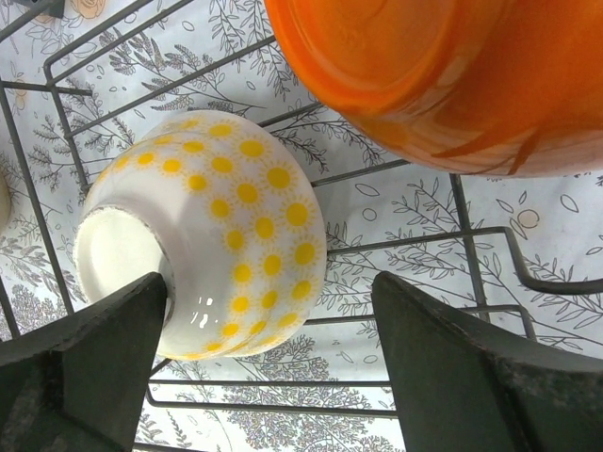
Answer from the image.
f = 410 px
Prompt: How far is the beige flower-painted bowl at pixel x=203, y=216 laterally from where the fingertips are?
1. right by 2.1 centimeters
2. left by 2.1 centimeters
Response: 2. left by 2.1 centimeters

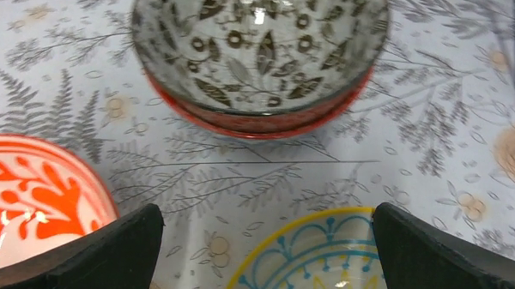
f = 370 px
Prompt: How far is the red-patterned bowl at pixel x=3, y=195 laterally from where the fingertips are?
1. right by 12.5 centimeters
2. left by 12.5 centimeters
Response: 2. left by 12.5 centimeters

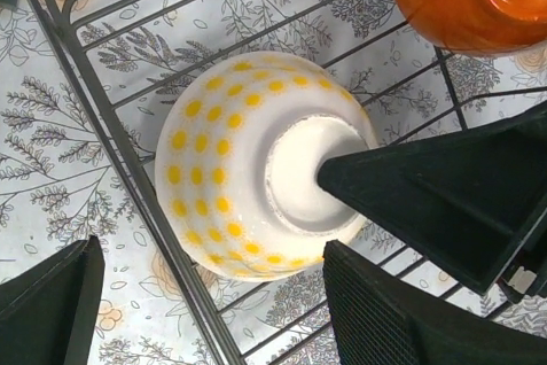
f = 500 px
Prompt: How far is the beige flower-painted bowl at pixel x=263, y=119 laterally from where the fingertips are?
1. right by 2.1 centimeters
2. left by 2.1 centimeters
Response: 1. right by 2.1 centimeters

